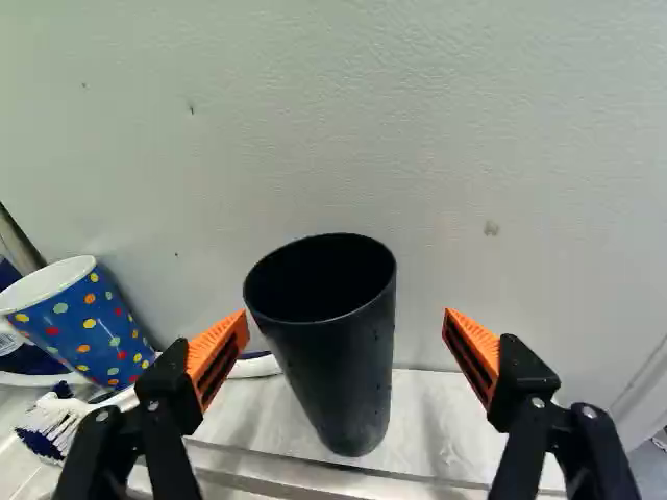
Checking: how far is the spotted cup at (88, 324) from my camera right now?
239 mm
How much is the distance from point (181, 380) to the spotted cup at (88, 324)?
224 mm
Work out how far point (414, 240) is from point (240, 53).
162 mm
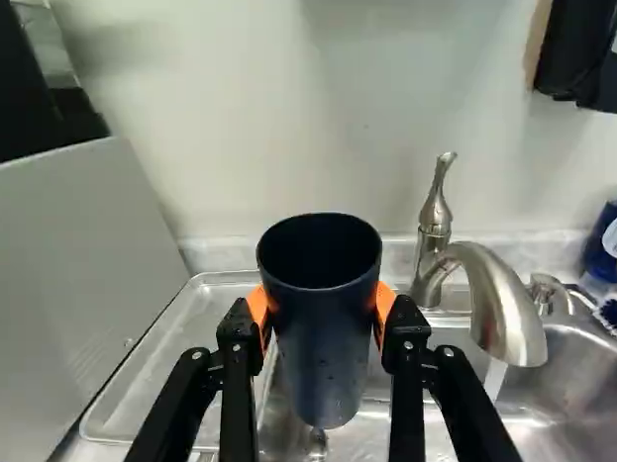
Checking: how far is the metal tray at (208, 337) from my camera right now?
426 mm
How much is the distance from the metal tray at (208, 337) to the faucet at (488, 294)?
431 mm
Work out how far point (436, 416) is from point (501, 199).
426 mm
